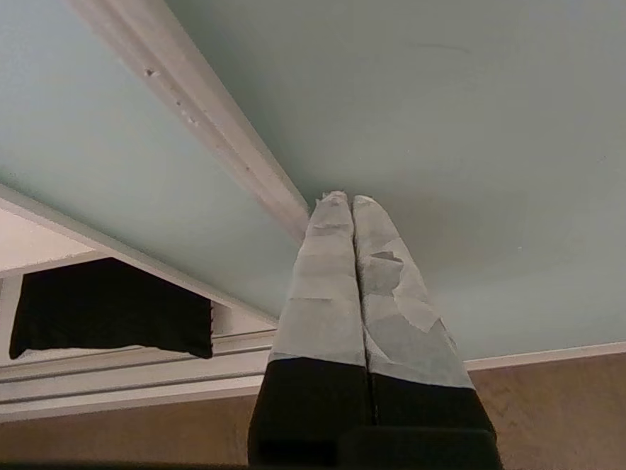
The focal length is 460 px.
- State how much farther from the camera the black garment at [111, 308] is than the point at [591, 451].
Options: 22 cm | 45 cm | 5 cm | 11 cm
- 11 cm
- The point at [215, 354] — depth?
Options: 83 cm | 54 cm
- 83 cm
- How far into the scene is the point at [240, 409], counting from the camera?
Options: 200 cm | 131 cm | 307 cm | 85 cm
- 85 cm
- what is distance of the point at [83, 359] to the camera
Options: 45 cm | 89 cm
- 89 cm
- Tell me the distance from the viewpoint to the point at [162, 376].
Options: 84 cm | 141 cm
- 84 cm
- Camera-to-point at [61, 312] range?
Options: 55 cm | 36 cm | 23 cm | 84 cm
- 84 cm
